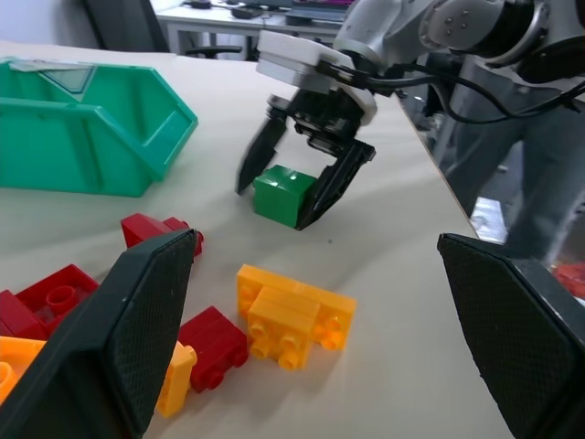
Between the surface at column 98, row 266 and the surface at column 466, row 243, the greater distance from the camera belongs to the surface at column 98, row 266.
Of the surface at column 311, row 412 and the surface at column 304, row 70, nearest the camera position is the surface at column 311, row 412.
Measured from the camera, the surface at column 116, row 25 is 94.2 centimeters away.
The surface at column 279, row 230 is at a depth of 26.9 centimeters.
